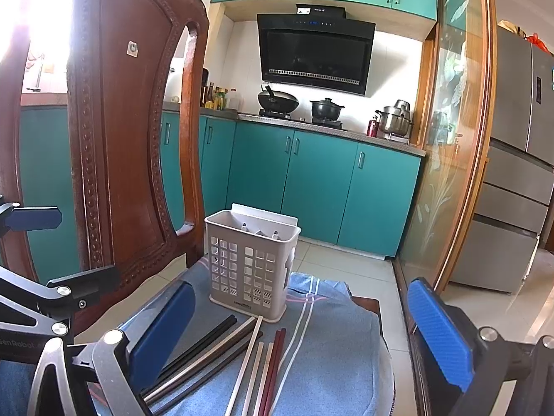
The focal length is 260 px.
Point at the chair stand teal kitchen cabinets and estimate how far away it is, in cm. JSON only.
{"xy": [318, 188], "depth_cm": 167.4}
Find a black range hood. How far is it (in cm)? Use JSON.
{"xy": [316, 53], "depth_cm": 172.4}
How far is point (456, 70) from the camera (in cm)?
105.2
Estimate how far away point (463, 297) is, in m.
1.351
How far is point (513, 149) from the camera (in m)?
1.180
